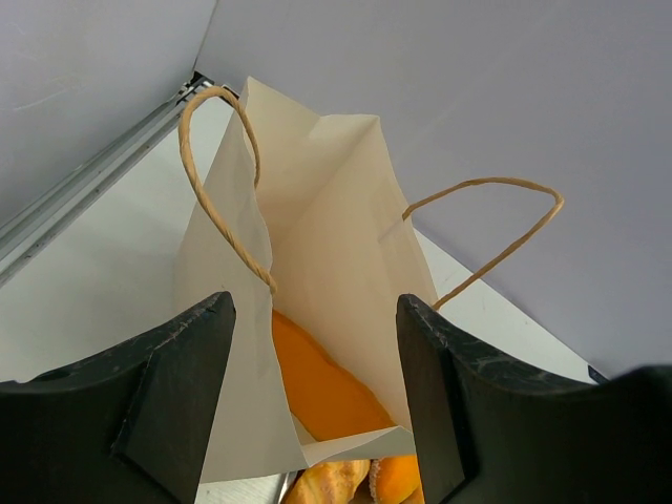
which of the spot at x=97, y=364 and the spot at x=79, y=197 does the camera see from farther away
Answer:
The spot at x=79, y=197
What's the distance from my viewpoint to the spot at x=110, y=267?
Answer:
18.8 inches
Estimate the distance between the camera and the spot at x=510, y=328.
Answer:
33.2 inches
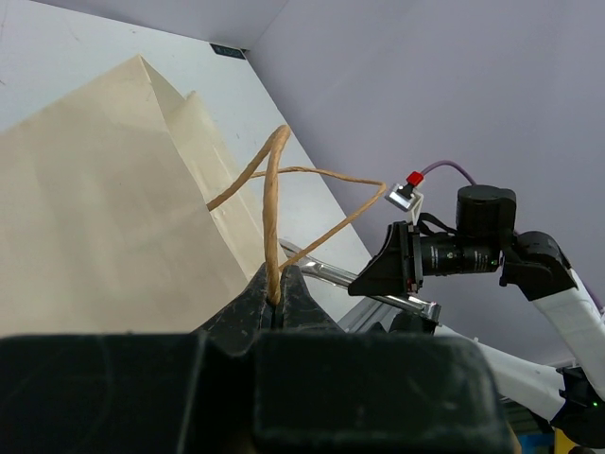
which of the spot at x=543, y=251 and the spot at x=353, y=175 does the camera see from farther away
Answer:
The spot at x=353, y=175
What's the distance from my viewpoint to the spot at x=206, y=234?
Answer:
8.1 inches
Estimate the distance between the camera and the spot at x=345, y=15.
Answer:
33.2 inches
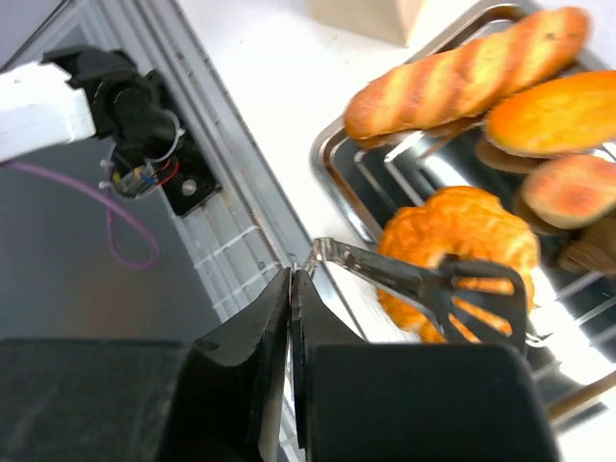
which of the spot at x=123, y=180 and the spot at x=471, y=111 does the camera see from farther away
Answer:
The spot at x=123, y=180
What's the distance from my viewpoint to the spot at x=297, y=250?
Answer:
16.4 inches
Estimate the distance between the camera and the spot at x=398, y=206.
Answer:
14.8 inches
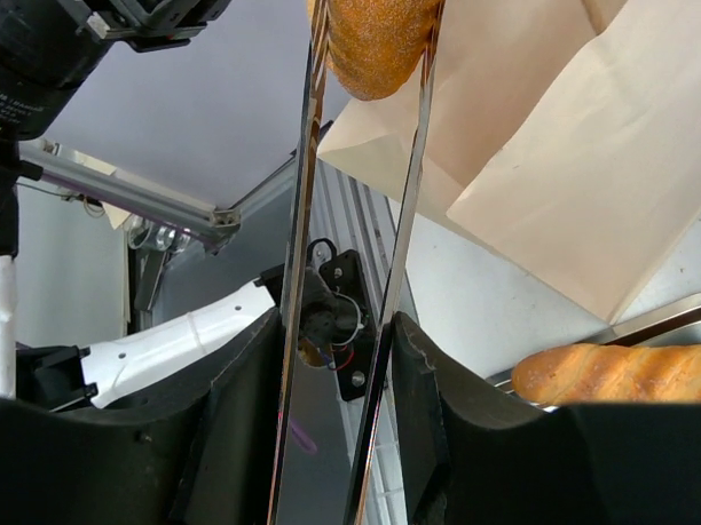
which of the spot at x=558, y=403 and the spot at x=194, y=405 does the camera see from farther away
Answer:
The spot at x=558, y=403
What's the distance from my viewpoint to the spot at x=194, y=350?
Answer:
17.8 inches
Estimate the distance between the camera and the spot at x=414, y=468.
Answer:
3.2 inches
